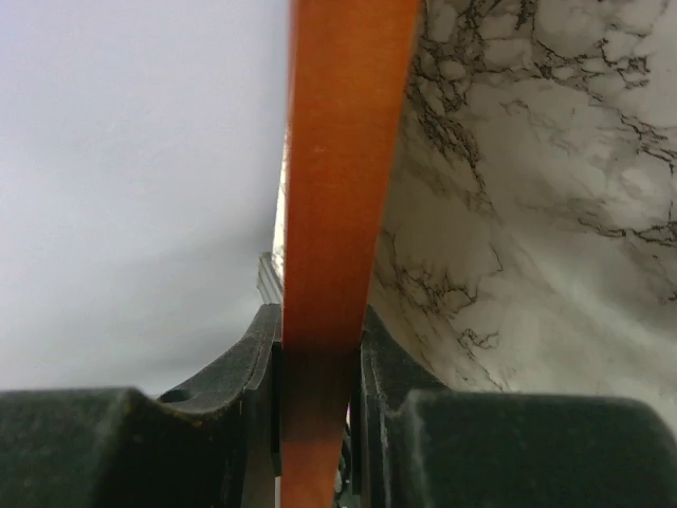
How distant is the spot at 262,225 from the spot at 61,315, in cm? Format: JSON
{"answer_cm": 33.6}

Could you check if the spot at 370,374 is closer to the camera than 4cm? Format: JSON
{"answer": false}

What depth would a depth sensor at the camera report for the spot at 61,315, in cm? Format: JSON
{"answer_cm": 63.0}

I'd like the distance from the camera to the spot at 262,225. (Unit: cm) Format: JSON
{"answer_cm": 67.7}

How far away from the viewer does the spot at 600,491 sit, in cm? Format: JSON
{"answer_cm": 2.9}

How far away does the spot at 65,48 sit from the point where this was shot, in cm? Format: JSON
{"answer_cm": 46.9}

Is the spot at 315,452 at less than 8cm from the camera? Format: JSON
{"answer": false}

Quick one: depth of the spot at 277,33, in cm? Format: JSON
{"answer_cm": 53.4}

